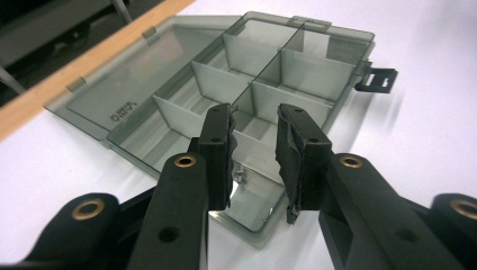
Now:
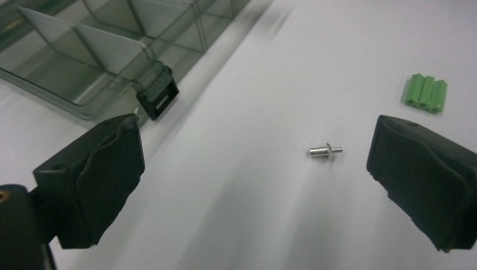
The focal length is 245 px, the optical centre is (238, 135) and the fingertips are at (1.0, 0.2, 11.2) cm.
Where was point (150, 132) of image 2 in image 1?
[284, 234]
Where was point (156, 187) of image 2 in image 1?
out of view
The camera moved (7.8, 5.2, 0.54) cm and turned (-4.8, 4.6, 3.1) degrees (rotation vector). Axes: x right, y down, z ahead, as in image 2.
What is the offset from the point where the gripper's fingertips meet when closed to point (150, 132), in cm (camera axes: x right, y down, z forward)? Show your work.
Same point in image 1: (284, 234)
Lens distortion: small
Corrected for the turn = (284, 234) rotated by (4.8, -4.6, -3.1) degrees = (267, 208)
Disparity in x = 267 − 150 = 117 px
Pixels from centre = 267 − 238 = 29 px
Depth = (focal length × move right − pixels from centre × move ahead) / disparity = (245 × 7.8 − 29 × 0.54) / 117 = (1911 − 15.66) / 117 = 1895.34 / 117 = 16.2 cm
Right of the camera = (x − centre x) × depth / focal length = (150 − 238) × 16.2 / 245 = -5.8 cm
Down from the camera = (y − centre y) × depth / focal length = (132 − 135) × 16.2 / 245 = -0.2 cm
Offset = (right, down, depth) − fingertips = (-5.8, -0.2, 16.2) − (1.0, 0.2, 11.2) = (-6.8, -0.4, 5.0) cm
Between the fingers? no
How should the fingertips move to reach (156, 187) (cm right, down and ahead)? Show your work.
Same point in image 1: out of view, so can't triangulate
Estimated depth ≈ 13.7 cm
Right of the camera = (x − centre x) × depth / focal length = (156 − 238) × 13.7 / 245 = -4.6 cm
Down from the camera = (y − centre y) × depth / focal length = (187 − 135) × 13.7 / 245 = 2.9 cm
Offset = (right, down, depth) − fingertips = (-4.6, 2.9, 13.7) − (1.0, 0.2, 11.2) = (-5.6, 2.7, 2.5) cm
Between the fingers? no
